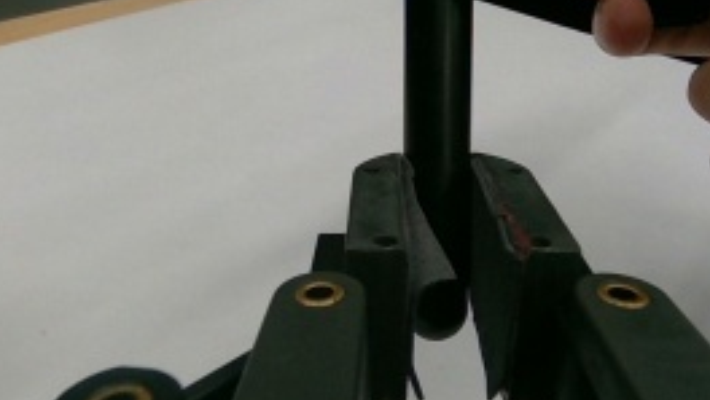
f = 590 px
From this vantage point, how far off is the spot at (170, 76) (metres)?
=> The spot at (170, 76) sits about 0.355 metres away.
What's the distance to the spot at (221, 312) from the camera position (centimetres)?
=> 21.0 centimetres or so.
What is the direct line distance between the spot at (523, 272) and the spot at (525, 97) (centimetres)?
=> About 31.8 centimetres, straight-line.
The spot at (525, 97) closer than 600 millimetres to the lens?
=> Yes.
